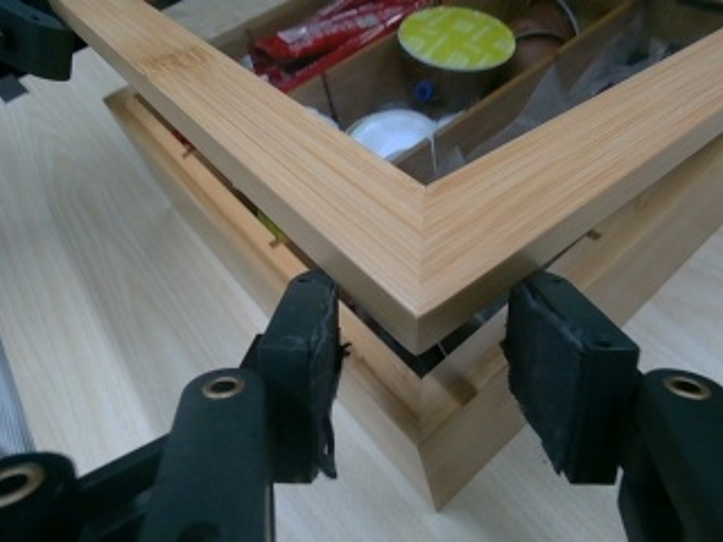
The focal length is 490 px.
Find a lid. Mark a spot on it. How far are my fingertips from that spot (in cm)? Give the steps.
Where the fingertips would meet: at (419, 299), depth ≈ 11.2 cm
Lid: at (453, 39), depth ≈ 21.8 cm
Ahead = object depth − fingertip depth = 21.8 − 11.2 = 10.6 cm
Right of the fingertips ≈ 2.3 cm
Down from the fingertips ≈ -11.0 cm
Total distance = √(ahead² + right² + down²) = √(10.6² + 2.3² + (-11.0)²) = 15.4 cm
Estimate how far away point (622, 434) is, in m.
0.072
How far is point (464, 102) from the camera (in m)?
0.222
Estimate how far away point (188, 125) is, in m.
0.135
